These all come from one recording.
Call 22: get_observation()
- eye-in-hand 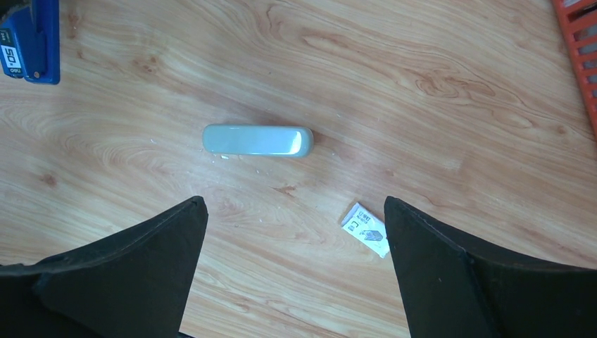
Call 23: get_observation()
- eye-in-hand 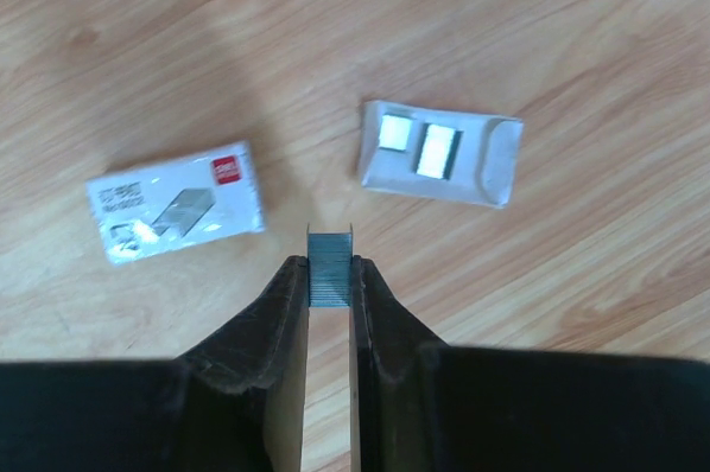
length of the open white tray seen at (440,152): 0.05 meters
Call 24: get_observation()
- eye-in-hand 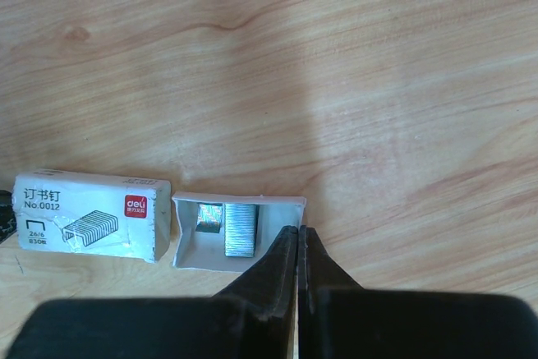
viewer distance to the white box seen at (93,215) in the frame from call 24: 0.13 meters
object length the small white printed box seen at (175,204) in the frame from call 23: 0.05 meters
